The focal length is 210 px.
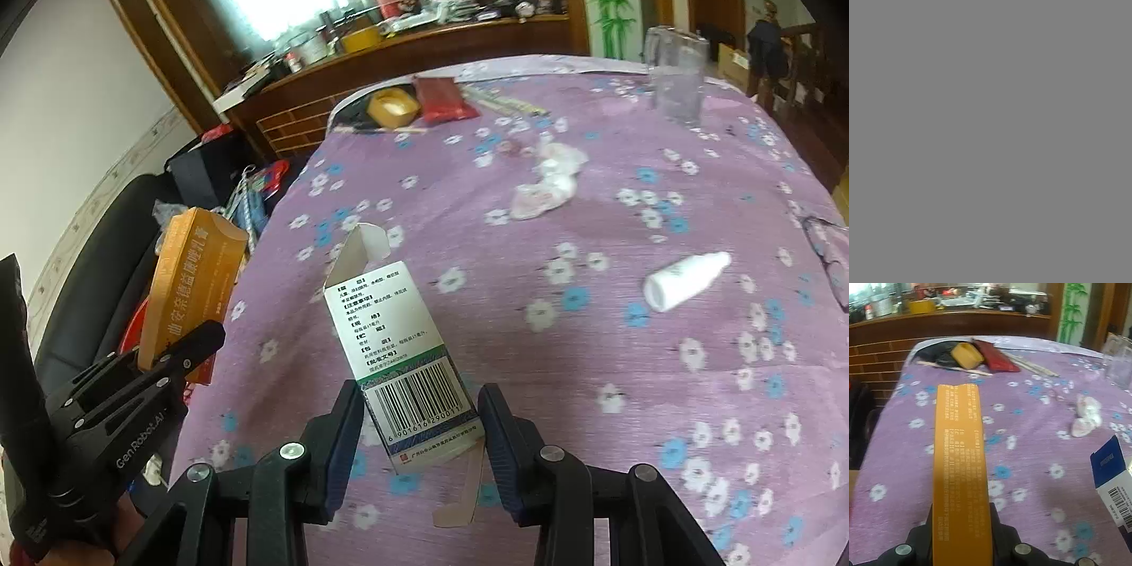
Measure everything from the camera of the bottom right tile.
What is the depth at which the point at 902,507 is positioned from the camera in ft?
0.713

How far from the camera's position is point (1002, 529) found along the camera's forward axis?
8.7cm

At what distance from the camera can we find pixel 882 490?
22.9cm

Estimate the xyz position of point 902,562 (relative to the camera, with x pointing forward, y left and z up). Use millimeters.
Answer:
(60, 32, -51)

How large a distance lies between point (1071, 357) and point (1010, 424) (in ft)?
1.539

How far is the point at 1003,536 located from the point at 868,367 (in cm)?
105.6

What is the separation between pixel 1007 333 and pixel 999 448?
68.2cm

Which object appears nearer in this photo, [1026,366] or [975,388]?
[975,388]

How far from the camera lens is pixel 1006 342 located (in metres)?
0.670

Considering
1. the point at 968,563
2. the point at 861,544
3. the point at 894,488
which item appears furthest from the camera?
the point at 894,488

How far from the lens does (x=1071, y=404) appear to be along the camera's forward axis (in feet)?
1.381

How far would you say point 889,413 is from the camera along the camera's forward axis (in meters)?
0.346

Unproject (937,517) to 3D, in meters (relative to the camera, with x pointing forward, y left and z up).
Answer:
(0.075, 0.020, -0.037)

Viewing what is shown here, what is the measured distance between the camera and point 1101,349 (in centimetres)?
90.7

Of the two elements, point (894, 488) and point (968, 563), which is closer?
point (968, 563)

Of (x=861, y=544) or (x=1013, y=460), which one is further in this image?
(x=1013, y=460)

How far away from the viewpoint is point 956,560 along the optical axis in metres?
0.066

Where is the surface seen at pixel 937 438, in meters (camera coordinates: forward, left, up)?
(0.095, 0.025, -0.006)

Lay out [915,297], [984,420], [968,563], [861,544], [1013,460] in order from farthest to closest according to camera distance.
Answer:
[915,297], [984,420], [1013,460], [861,544], [968,563]

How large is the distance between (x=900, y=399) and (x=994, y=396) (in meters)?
0.183

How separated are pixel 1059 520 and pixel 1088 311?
3.582 feet

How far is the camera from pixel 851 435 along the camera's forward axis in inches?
30.13

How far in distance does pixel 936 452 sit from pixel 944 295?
968 mm
